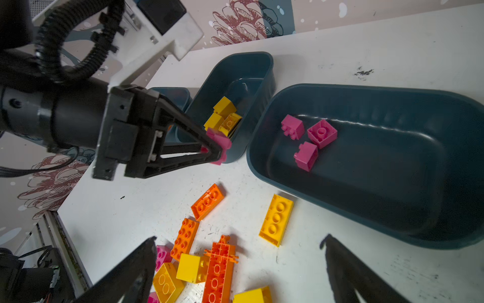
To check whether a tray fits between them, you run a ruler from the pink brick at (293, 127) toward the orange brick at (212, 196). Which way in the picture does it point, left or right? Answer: left
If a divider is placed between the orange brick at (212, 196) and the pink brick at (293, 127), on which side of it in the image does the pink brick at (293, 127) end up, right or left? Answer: right
